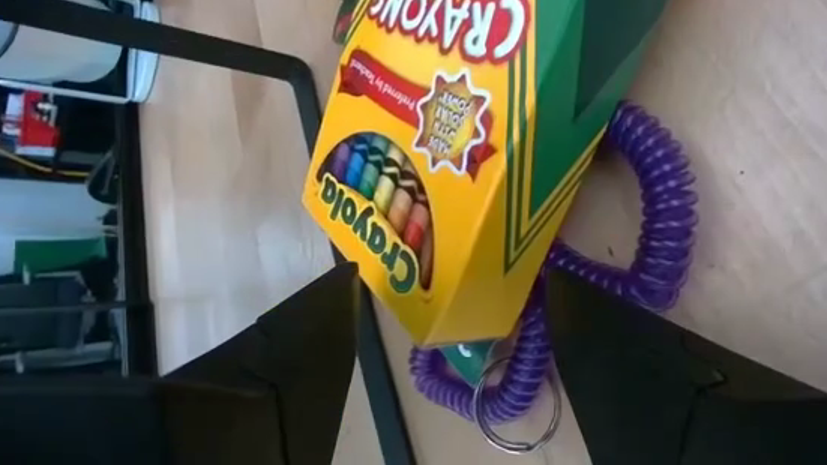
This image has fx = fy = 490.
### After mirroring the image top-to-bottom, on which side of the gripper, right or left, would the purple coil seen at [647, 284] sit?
right

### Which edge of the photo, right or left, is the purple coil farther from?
left

